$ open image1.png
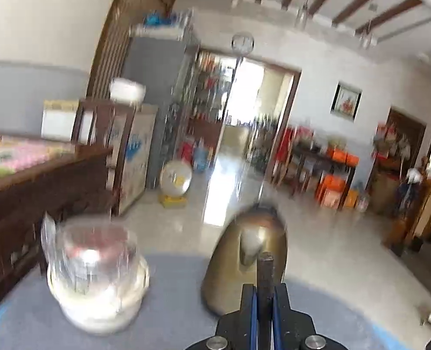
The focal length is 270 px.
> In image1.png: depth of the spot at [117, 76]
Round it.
8 feet.
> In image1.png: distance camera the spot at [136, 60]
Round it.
8 feet.
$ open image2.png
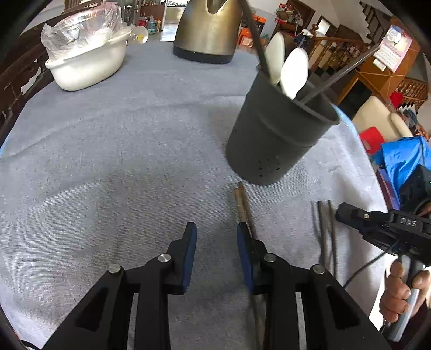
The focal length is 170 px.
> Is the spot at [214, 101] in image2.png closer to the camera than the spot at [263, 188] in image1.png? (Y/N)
Y.
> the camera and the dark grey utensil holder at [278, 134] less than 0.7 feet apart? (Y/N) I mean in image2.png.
Y.
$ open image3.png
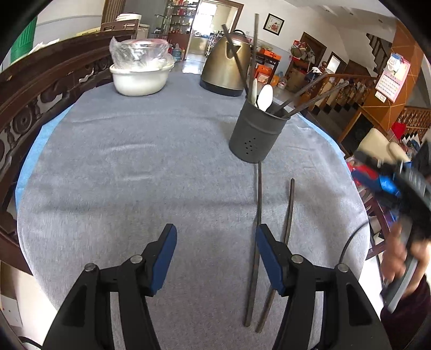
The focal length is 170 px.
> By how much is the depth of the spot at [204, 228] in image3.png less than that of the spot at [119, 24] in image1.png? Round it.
7 feet.
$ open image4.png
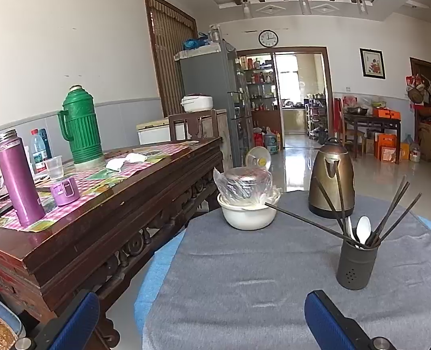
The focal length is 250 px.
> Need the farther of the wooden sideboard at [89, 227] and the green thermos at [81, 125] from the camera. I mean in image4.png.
The green thermos.
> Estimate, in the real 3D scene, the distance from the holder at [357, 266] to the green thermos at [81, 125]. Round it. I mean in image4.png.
3 feet.
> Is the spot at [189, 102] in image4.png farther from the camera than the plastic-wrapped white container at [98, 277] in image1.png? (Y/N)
Y.
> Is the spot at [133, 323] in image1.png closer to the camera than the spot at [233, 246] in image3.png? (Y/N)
N.
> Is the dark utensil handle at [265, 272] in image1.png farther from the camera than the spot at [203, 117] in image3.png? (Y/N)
N.
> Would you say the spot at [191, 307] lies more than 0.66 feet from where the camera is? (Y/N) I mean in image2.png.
N.
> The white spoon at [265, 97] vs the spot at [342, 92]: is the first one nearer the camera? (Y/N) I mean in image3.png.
Y.
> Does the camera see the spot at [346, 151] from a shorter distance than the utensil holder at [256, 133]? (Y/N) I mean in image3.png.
N.
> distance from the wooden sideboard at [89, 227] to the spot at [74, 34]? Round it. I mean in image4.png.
6 feet.
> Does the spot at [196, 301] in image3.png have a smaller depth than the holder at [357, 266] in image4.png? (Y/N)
Y.
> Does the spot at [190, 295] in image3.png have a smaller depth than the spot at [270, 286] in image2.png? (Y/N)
N.
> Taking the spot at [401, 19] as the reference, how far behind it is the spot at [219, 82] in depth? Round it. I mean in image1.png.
7 feet.
